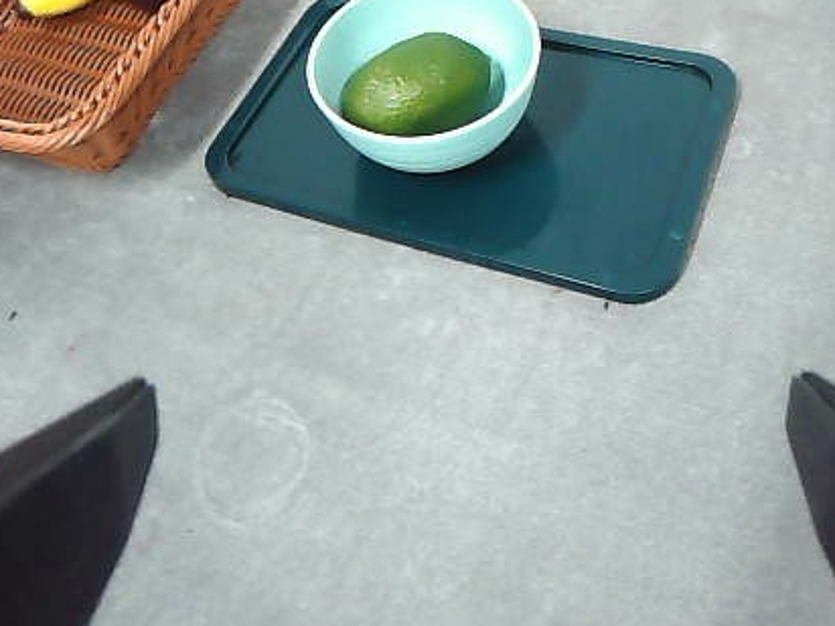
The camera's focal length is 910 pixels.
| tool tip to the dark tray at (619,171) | 0.362 m. |
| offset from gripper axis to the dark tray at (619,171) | Right 0.076 m, then down 0.093 m. |
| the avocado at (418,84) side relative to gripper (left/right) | Left. |
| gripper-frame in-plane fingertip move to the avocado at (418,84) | Left 0.027 m, then down 0.046 m. |
